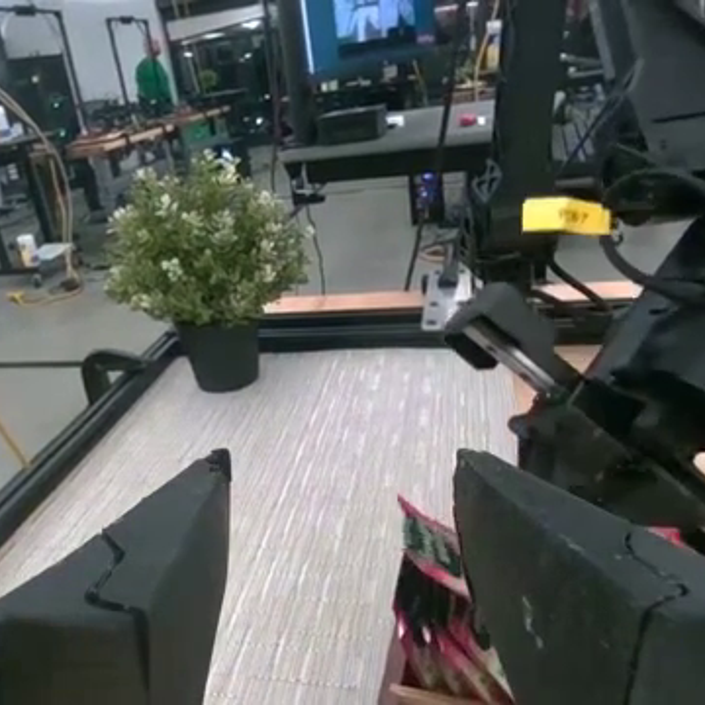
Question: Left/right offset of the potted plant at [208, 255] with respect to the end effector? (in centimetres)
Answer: Left by 6.9 cm

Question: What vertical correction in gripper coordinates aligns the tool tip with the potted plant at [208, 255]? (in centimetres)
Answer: Down by 4.5 cm

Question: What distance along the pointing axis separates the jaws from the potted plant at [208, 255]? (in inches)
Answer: 17.0 in

